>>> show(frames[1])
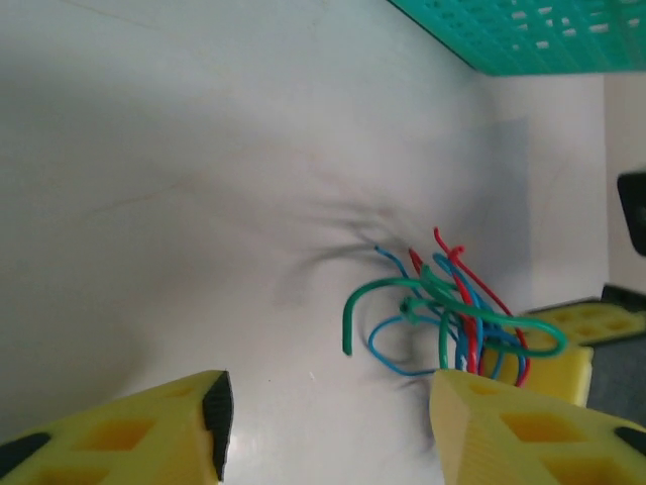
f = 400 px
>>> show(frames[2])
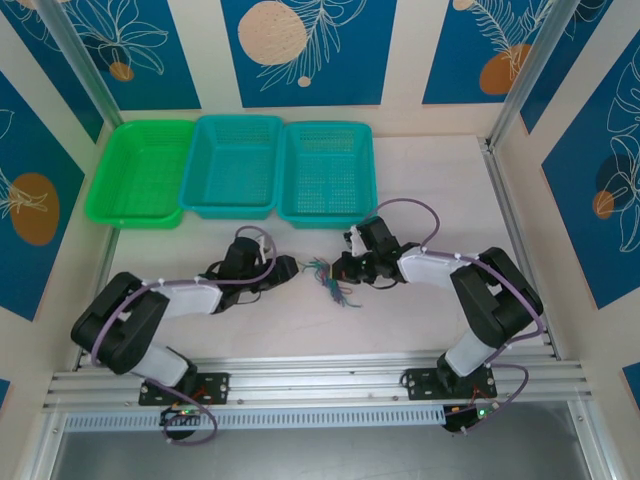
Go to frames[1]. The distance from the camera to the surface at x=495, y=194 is 26.5 centimetres.
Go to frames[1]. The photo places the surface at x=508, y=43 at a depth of 18.6 centimetres.
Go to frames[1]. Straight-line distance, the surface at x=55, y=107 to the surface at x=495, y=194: 25.0 centimetres.
